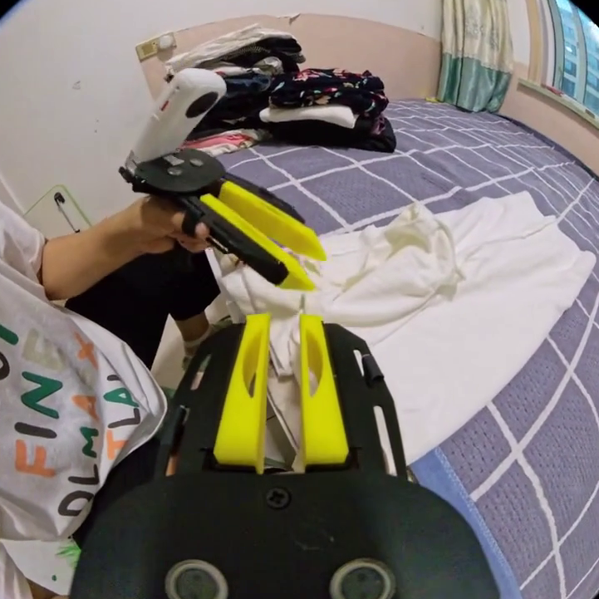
Estimate the distance from the camera to the spot at <468, 385>. Measure in metres. Round it.

0.25 metres

Find the distance between the spot at <478, 298> and the camera. Measure in metres. Round it.

0.32 metres

From where this photo was taken, how far away is the spot at <365, 257> (metres)? Round it.

0.38 metres

Of the spot at <390, 153> and the spot at <450, 350>, which has the smaller depth?

the spot at <450, 350>

How far into the scene is the spot at <292, 165>, counting from the camera (metres)? Round it.

0.65 metres

Could you tell me how far apart the spot at <365, 257> and the spot at <478, 298> really are (metres)? Round it.

0.21 metres

